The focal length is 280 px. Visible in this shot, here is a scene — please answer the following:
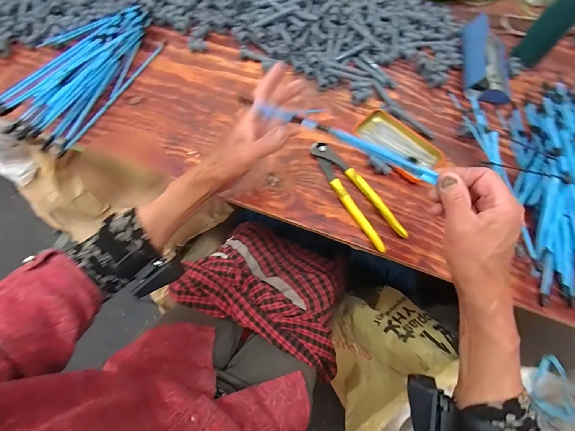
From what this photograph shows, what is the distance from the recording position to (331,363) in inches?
23.10

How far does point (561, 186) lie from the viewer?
40.5 centimetres

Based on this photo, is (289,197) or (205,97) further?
(205,97)

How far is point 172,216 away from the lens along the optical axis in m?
0.363

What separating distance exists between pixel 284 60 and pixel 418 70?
0.901 ft

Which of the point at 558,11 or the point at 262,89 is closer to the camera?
the point at 262,89

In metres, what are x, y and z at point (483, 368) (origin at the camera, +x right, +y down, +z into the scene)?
(0.183, 0.143, 0.258)

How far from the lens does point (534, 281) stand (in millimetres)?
407

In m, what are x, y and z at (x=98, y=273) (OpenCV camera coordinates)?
(-0.228, 0.070, 0.335)

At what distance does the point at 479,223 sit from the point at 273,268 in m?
0.449

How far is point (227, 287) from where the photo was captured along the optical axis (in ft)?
1.842

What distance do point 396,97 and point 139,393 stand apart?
622mm

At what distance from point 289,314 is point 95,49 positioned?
2.025ft

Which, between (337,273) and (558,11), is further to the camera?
(337,273)

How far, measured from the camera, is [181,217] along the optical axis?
374 millimetres

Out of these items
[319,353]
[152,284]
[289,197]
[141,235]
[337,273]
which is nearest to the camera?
[141,235]

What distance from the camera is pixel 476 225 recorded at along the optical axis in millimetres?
255

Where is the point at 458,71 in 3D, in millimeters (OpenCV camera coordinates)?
(352, -295, 570)

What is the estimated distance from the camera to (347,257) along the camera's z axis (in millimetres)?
1013

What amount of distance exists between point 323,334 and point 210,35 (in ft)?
2.216

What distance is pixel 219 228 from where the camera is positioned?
104.6 cm

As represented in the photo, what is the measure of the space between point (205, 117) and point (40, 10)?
0.456 meters

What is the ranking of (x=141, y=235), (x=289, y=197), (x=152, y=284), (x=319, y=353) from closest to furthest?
(x=141, y=235) < (x=152, y=284) < (x=289, y=197) < (x=319, y=353)
